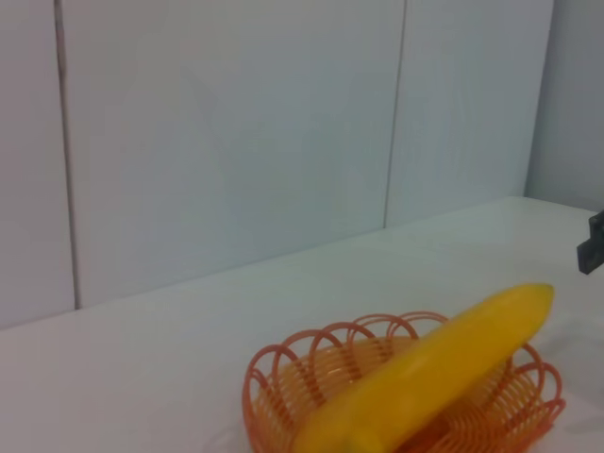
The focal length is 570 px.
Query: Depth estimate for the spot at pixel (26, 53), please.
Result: Around 15.5 inches.
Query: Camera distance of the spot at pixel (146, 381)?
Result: Around 14.9 inches.
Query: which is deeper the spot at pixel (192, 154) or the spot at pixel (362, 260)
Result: The spot at pixel (362, 260).
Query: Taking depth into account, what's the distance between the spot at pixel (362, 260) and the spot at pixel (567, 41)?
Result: Around 21.7 inches.
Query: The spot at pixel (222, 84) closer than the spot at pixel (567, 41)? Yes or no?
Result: Yes.
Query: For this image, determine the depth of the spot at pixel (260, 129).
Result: Around 21.7 inches.
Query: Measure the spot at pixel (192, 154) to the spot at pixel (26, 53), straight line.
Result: Around 6.0 inches.
